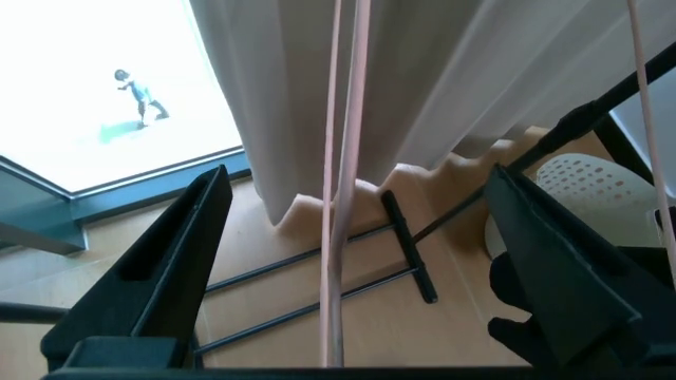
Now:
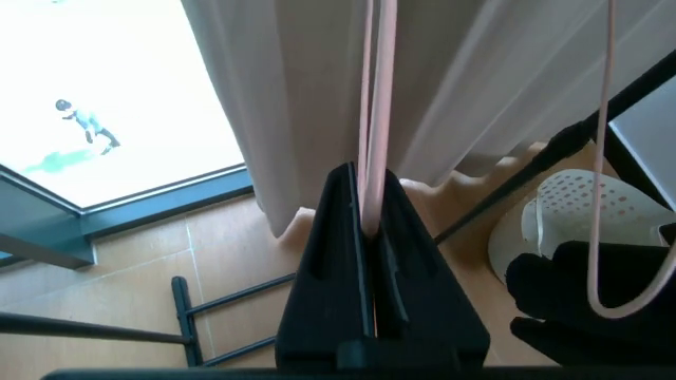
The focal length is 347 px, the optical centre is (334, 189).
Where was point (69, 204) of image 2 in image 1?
[58, 188]
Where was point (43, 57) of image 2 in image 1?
[23, 30]
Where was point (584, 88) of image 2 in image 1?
[586, 70]
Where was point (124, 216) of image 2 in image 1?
[117, 200]
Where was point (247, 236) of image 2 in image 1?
[242, 221]
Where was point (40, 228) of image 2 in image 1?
[28, 213]
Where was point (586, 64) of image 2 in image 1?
[590, 45]
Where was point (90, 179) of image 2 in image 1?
[79, 163]
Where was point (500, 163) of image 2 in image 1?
[495, 145]
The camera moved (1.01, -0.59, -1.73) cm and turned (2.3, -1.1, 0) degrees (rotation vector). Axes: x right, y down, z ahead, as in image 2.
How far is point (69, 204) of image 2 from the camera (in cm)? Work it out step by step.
In image 1: (58, 188)
Lens distortion: small
With the camera's turn undone = (58, 188) rotated by (-2.3, 1.1, 0) degrees = (69, 202)
Shift in y = 202 - 204 = -2 px, too small to triangulate
Depth by eye: about 102.9 cm
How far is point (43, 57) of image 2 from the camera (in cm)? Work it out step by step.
In image 1: (23, 30)
Lens distortion: small
With the camera's turn undone = (23, 30) rotated by (-2.3, 1.1, 0) degrees = (40, 49)
Shift in y = 49 - 57 = -8 px, too small to triangulate
Depth by eye: about 60.8 cm
